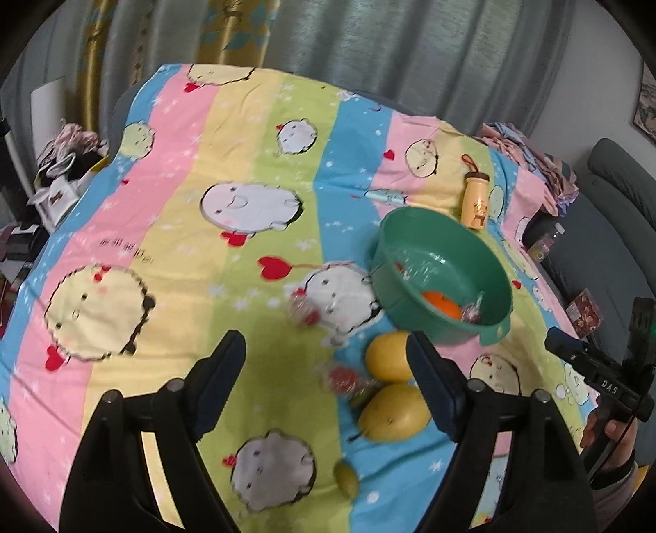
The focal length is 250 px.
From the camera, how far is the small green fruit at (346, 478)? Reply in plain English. 14.8 centimetres.
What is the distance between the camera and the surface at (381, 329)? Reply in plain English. 28.0 centimetres or so.
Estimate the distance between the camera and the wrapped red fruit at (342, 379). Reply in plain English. Roughly 20.8 centimetres.
